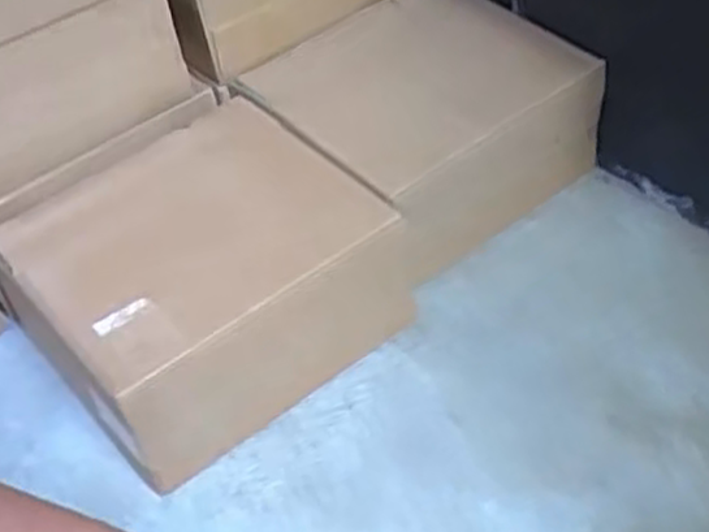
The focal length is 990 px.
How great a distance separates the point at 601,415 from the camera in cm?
77.4

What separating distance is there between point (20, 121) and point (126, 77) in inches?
3.78

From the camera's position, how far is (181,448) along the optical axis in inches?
29.65

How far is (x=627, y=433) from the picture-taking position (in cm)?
76.2

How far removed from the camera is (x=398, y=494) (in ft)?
2.455

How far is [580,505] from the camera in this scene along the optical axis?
0.727 m

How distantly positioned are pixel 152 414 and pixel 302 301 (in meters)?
0.137

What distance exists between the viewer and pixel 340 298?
2.556 feet

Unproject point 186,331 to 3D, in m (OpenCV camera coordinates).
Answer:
(-0.120, 0.046, 0.714)

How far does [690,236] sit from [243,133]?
0.408m

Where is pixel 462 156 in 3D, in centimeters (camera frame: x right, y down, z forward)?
(8.8, -9.0, 80.7)

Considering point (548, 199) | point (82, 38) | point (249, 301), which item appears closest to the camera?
point (249, 301)

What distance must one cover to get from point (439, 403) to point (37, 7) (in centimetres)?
44.2

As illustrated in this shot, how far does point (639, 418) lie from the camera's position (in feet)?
2.524

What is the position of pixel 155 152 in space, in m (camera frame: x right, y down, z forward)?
(-0.172, -0.098, 0.862)

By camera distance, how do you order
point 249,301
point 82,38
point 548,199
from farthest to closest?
1. point 548,199
2. point 82,38
3. point 249,301

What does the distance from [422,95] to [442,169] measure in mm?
95

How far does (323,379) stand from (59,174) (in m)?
0.285

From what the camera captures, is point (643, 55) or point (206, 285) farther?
point (643, 55)

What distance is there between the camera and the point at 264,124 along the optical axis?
2.874 feet

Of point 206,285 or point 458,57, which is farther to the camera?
point 458,57

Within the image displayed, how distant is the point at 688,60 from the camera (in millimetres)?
865

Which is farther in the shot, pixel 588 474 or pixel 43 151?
pixel 43 151
